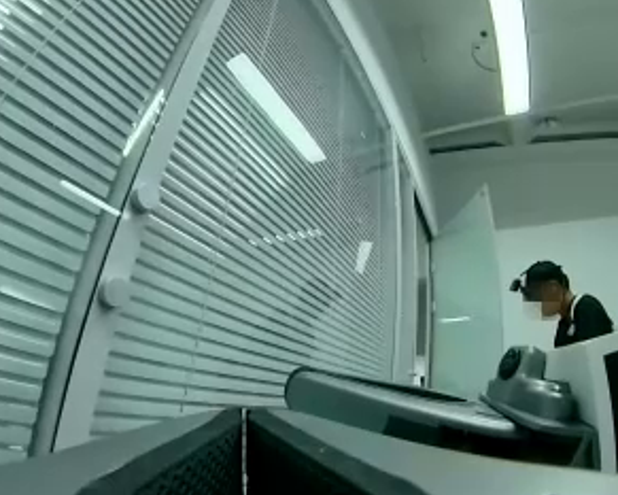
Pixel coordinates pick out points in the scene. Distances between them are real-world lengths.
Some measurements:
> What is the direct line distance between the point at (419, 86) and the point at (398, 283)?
Close to 2.30 metres.
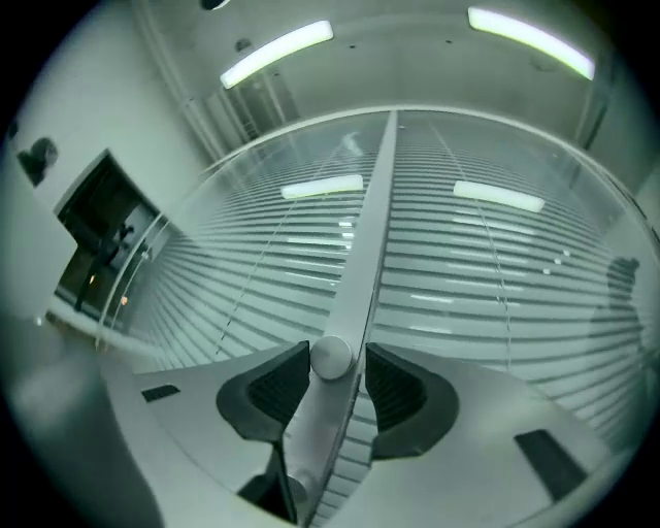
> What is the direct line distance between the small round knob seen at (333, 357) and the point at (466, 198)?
Close to 0.29 metres.
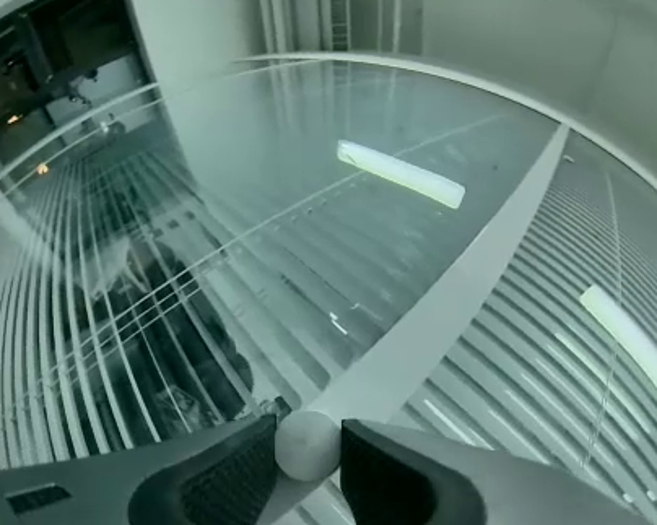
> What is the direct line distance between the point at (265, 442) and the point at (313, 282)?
Close to 0.13 metres.
